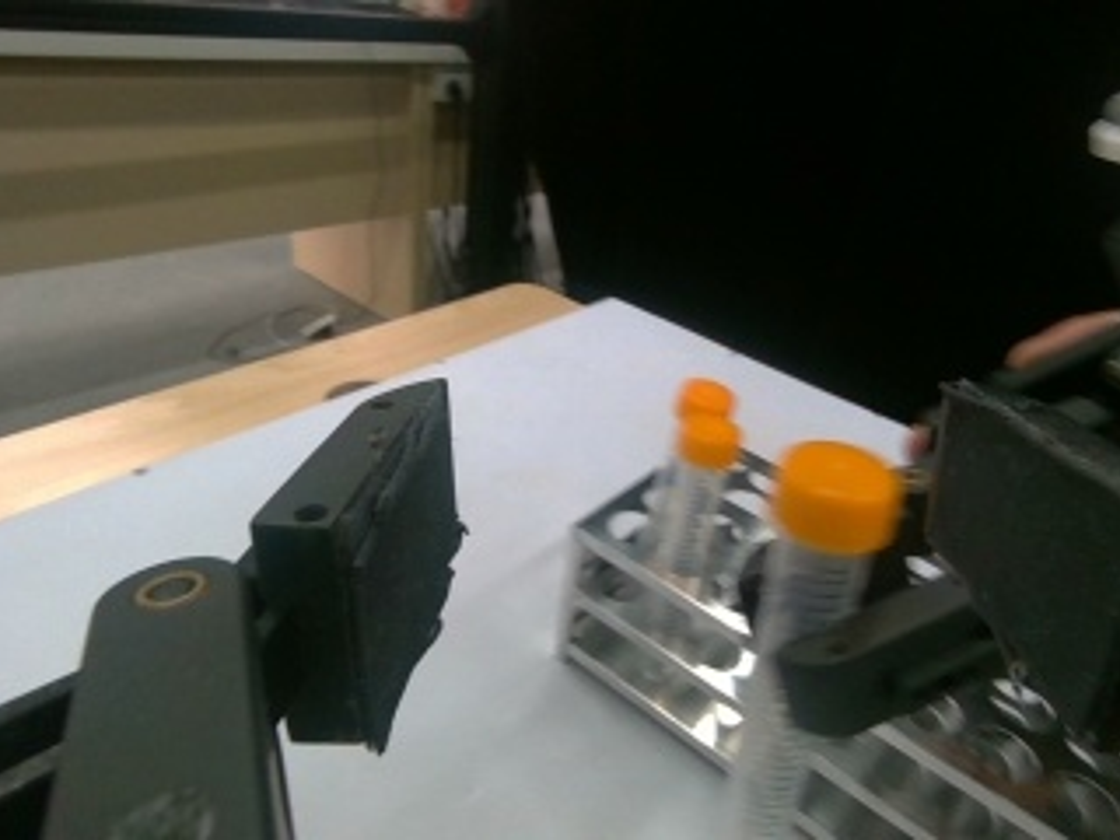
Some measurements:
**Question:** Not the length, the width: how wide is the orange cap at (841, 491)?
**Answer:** 0.02 m.

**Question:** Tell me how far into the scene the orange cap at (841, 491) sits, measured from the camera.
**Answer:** 0.13 m.

